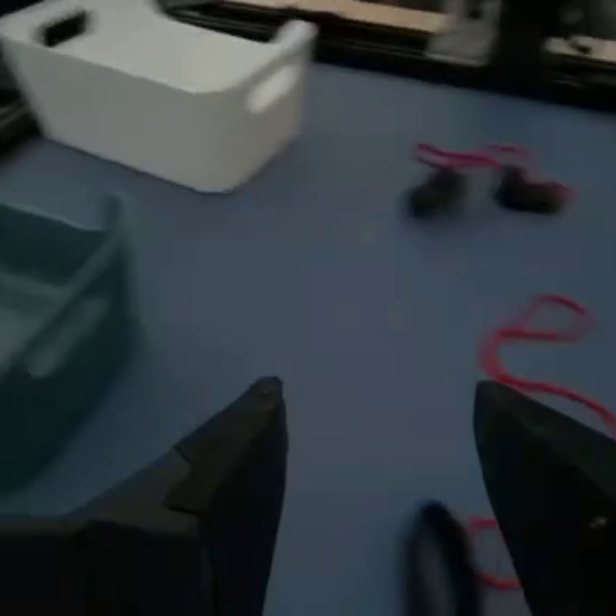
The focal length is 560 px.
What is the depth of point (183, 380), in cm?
28.8
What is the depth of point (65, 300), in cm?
21.5
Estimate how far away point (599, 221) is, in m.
0.40
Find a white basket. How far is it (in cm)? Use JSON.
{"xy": [170, 96], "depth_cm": 33.9}
